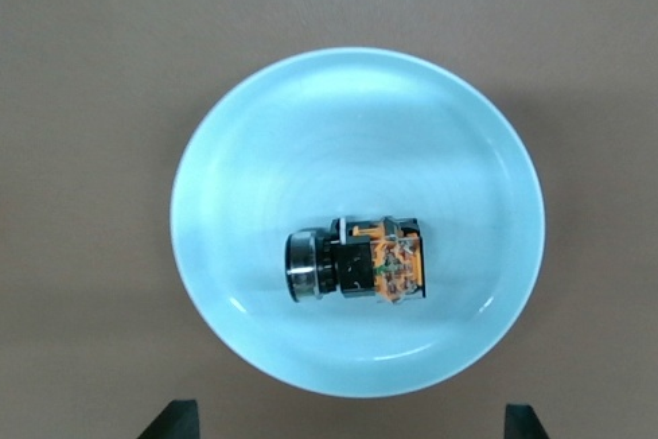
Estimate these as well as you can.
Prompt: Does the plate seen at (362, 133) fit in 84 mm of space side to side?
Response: no

